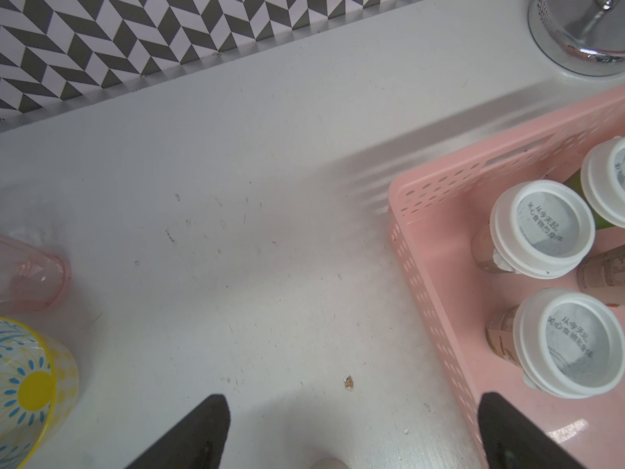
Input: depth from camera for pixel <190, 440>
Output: about 73 millimetres
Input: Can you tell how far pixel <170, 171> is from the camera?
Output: about 316 millimetres
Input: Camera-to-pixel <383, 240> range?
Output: about 272 millimetres
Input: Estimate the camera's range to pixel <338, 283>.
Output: about 264 millimetres
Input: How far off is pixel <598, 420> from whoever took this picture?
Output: about 210 millimetres
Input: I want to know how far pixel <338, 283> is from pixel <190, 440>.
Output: about 202 millimetres
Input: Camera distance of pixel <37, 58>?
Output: about 315 millimetres
